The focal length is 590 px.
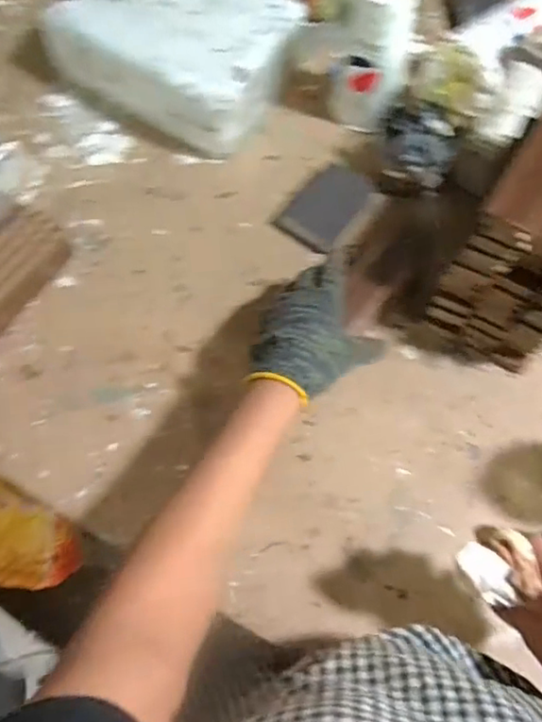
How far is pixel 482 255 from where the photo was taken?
1.724 feet

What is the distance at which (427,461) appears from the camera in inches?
23.68

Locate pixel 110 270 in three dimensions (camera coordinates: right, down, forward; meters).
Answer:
(-0.183, -0.103, 0.676)

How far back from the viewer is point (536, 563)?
0.418 m

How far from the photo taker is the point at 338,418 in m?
0.601

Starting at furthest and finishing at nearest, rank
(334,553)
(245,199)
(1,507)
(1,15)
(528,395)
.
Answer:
1. (1,507)
2. (1,15)
3. (245,199)
4. (528,395)
5. (334,553)

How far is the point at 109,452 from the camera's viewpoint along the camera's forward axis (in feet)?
1.933

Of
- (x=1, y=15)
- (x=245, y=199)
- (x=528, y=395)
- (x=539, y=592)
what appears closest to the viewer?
(x=539, y=592)

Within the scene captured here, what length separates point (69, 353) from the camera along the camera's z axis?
637 mm

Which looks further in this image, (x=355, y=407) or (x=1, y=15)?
(x=1, y=15)

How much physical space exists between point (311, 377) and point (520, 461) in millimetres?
277

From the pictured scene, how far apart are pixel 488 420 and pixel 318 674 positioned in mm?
374

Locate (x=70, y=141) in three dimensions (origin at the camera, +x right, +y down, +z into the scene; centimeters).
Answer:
(-25.0, -27.4, 74.7)

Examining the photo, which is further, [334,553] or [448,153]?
[448,153]

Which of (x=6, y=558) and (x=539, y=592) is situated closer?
(x=539, y=592)

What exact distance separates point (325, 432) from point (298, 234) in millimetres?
244

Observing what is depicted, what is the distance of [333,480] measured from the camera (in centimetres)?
58.6

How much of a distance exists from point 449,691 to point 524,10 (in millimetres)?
805

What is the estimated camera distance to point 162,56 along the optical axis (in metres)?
0.677

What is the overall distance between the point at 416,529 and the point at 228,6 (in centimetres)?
63.0

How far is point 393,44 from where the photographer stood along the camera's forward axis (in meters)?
0.674

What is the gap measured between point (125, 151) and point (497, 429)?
554mm

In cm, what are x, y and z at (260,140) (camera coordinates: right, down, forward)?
(-1.3, -27.8, 75.3)
